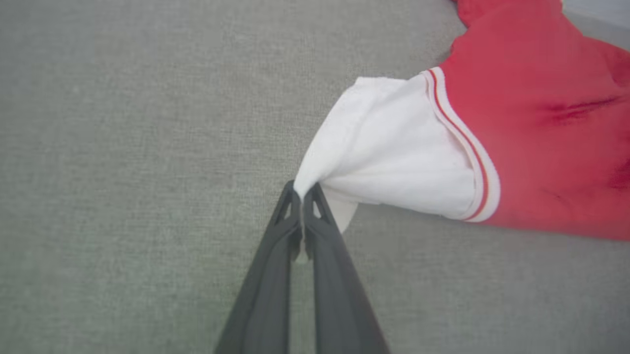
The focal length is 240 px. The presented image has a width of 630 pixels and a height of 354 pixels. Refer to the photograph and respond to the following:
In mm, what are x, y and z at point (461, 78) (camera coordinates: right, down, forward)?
(113, -70, 179)

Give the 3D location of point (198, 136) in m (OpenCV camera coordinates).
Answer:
(-0.076, -0.022, 0.159)

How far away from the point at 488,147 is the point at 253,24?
0.21 meters

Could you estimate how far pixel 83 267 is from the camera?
0.13 metres

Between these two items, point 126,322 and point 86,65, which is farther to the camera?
point 86,65

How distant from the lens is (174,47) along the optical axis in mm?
188

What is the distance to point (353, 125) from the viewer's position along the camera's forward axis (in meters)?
0.13

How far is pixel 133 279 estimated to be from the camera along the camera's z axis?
0.418 ft

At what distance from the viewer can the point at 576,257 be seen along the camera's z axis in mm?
165

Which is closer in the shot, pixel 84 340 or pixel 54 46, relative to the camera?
pixel 84 340

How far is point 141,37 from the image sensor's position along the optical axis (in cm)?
19.0

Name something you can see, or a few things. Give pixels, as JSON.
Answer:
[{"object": "white sleeve", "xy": [393, 157]}]

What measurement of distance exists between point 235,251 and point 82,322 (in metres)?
0.09

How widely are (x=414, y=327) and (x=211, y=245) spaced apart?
0.13m

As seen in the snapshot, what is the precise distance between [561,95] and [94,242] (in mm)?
358

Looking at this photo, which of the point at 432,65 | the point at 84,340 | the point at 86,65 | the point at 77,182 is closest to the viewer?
the point at 84,340

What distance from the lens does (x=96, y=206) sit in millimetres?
137

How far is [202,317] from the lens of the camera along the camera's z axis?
12.6cm
